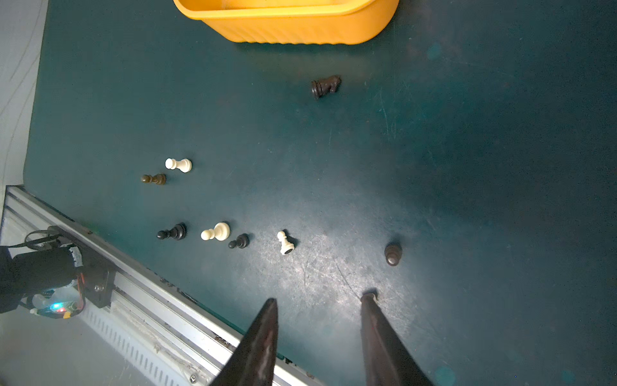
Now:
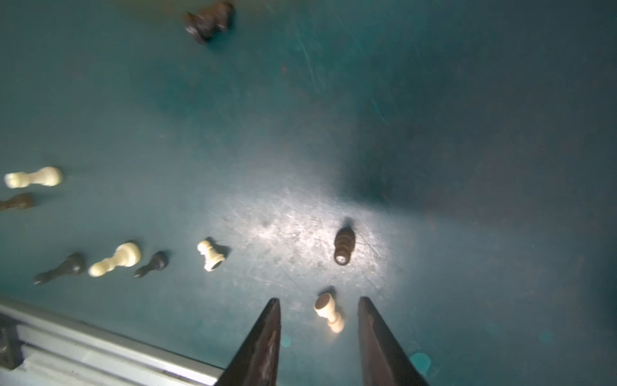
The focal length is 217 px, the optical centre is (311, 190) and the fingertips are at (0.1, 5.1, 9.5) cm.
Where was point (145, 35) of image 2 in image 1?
[280, 88]
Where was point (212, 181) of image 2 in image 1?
[298, 189]
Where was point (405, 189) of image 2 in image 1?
[447, 220]
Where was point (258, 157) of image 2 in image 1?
[337, 177]
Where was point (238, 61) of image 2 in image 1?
[337, 112]
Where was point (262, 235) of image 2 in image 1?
[327, 235]
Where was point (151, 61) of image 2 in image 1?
[279, 104]
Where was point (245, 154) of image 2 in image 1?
[327, 174]
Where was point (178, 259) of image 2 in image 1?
[258, 242]
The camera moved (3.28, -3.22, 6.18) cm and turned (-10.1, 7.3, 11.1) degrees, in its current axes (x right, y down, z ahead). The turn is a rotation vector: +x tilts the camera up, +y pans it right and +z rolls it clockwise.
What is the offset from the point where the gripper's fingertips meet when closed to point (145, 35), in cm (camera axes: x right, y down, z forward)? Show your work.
Same point in image 1: (280, 88)
Lens distortion: small
With the camera's turn undone = (280, 88) rotated by (10.1, -7.3, -11.1) degrees = (220, 44)
Shift in x = 220 - 145 = 75 px
Pixels from centre = 220 - 311 = -91 px
Depth = (focal length * move right - pixels from centre * move ahead) / shift = (217 * 3.28 - (-91) * 6.18) / 75 = (711.76 - (-562.38)) / 75 = 1274.14 / 75 = 17.0 cm
Right of the camera ~ -13.1 cm
Down from the camera ~ -11.4 cm
Offset = (right, down, depth) - fingertips = (-13.1, -11.4, 17.0) - (0.1, 5.1, 9.5) = (-13.2, -16.5, 7.5) cm
Between the fingers? no
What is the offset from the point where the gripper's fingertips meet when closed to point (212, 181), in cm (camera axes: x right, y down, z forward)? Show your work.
Same point in image 1: (298, 189)
Lens distortion: small
With the camera's turn undone = (298, 189) rotated by (10.1, -7.3, -11.1) degrees = (266, 156)
Shift in x = 266 - 212 = 54 px
Pixels from centre = 266 - 311 = -45 px
Depth = (focal length * move right - pixels from centre * move ahead) / shift = (217 * 3.28 - (-45) * 6.18) / 54 = (711.76 - (-278.1)) / 54 = 989.86 / 54 = 18.3 cm
Right of the camera = (x - centre x) * depth / focal length = (212 - 311) * 18.3 / 217 = -8.3 cm
Down from the camera = (y - centre y) * depth / focal length = (181 - 190) * 18.3 / 217 = -0.8 cm
Offset = (right, down, depth) - fingertips = (-8.3, -0.8, 18.3) - (0.1, 5.1, 9.5) = (-8.4, -5.9, 8.8) cm
Between the fingers? no
